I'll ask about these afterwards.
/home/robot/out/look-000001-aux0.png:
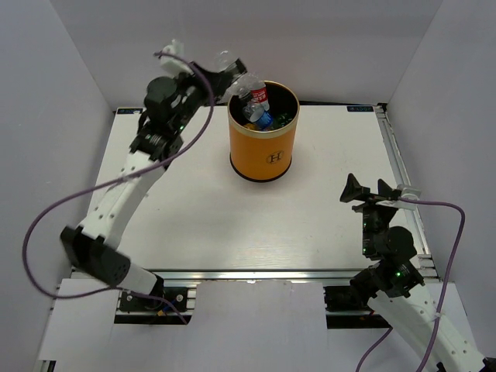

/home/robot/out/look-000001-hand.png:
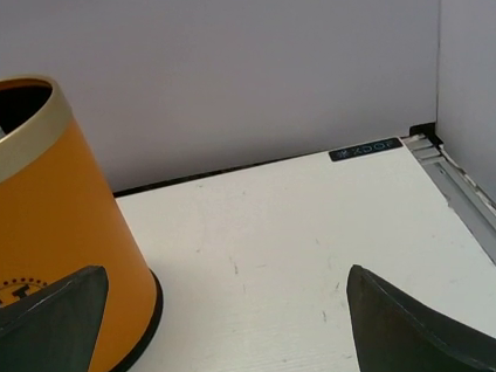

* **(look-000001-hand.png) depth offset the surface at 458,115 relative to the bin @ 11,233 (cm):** 31.0
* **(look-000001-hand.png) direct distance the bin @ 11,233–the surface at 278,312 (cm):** 27.5
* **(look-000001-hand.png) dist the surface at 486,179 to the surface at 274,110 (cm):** 32.0
